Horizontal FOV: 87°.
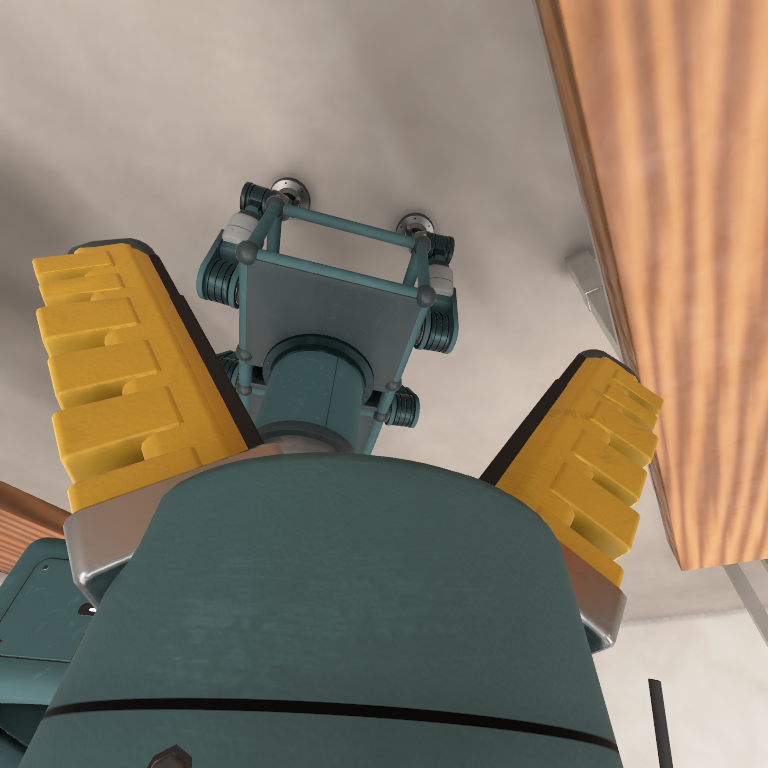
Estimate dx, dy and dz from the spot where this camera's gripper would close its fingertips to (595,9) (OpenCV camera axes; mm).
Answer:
(102, -162, 70)

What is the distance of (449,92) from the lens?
0.831 m

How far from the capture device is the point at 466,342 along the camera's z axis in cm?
128.1

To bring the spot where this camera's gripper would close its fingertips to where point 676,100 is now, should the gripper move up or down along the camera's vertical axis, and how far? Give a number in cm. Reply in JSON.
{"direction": "up", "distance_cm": 13.6}

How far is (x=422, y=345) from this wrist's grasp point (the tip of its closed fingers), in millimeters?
626

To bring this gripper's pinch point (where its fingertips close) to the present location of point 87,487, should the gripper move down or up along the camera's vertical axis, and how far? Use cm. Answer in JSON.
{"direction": "down", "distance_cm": 2.6}

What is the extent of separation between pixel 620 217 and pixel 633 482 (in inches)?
9.28

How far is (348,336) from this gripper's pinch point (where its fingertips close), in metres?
0.544

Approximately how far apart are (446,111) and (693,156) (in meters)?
0.772

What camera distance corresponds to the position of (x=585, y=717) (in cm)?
3.8

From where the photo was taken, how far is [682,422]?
0.383m

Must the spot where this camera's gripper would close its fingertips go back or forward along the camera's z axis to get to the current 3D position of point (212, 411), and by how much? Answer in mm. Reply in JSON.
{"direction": "back", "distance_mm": 50}

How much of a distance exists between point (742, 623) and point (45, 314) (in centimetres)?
406.2

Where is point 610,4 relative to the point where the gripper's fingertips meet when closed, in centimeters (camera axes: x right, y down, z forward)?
(10.8, -16.3, 6.9)

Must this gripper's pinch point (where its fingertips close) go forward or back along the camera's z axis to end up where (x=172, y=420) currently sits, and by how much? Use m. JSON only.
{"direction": "back", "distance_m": 0.054}

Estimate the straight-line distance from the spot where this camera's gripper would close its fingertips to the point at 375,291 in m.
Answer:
0.494

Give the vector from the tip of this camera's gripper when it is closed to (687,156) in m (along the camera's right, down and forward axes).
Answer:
(0.175, -0.117, 0.110)

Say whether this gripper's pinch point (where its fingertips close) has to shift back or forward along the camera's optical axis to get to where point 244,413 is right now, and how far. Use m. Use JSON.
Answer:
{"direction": "back", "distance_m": 0.047}

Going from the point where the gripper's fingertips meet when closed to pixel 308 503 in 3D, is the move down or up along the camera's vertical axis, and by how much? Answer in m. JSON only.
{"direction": "down", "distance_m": 0.025}

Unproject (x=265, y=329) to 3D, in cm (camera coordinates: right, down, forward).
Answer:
(-19.2, -8.8, 65.2)
